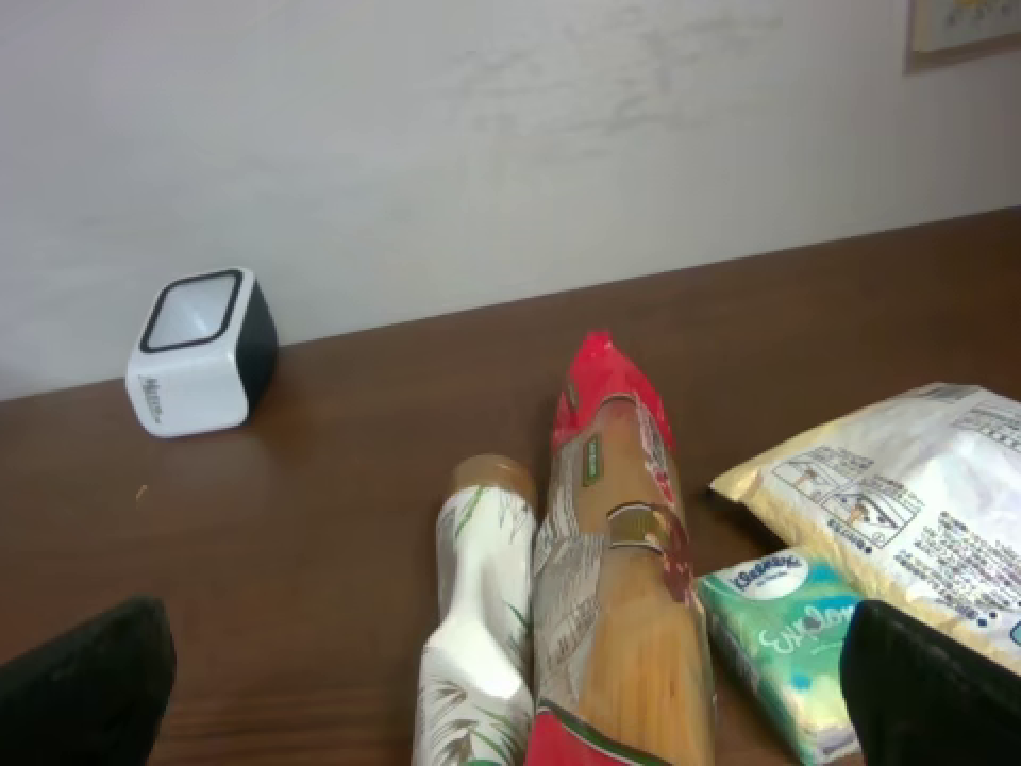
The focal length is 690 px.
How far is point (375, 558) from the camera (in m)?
0.367
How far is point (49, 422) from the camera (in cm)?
60.3
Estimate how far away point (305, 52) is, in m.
0.527
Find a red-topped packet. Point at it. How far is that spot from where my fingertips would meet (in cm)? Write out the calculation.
Where the fingertips would meet: at (502, 634), depth ≈ 9.5 cm
Red-topped packet: at (622, 645), depth ≈ 22.1 cm
Forward = object depth − fingertip depth = 22.1 − 9.5 = 12.6 cm
Right of the fingertips ≈ 3.8 cm
Down from the fingertips ≈ 5.0 cm
Total distance = √(forward² + right² + down²) = √(12.6² + 3.8² + 5.0²) = 14.1 cm
